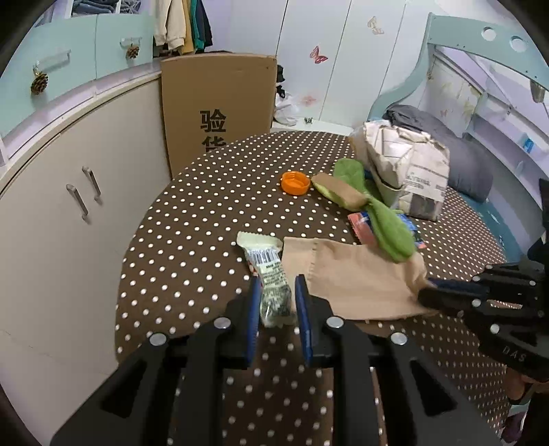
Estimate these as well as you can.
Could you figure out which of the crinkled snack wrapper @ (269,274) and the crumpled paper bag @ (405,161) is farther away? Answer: crumpled paper bag
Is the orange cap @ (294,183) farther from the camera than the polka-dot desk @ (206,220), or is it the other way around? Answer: orange cap
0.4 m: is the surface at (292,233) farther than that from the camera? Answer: no
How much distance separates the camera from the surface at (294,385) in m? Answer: 0.102
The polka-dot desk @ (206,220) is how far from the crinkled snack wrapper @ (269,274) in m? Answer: 0.082
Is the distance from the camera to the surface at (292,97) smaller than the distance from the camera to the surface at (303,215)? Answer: no
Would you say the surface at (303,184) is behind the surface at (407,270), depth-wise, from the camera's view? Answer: yes
